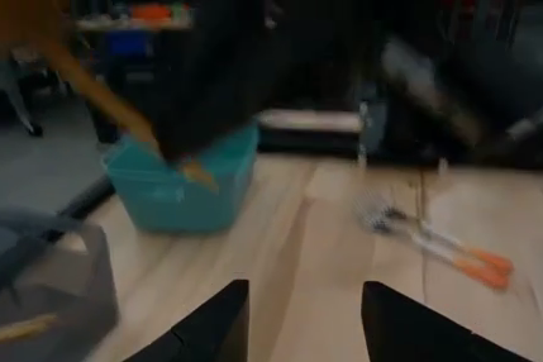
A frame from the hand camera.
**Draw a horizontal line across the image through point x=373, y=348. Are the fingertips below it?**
No.

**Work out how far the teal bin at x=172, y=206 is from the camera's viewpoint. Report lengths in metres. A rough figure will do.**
It's roughly 0.42 metres from the lens.

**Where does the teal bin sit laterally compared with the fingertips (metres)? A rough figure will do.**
I'd say 0.12 metres left.

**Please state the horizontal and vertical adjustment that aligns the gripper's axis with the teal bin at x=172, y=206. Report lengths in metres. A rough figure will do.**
Move 0.12 metres left and 0.07 metres down.

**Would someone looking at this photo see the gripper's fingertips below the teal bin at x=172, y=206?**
Yes.

